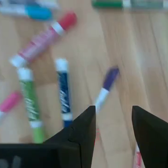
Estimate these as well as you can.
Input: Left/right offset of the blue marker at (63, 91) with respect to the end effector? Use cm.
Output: Roughly 6.5 cm left.
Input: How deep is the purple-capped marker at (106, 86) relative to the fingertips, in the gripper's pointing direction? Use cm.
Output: Approximately 12.0 cm.
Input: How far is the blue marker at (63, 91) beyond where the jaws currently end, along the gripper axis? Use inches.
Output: Around 4.4 in to go.
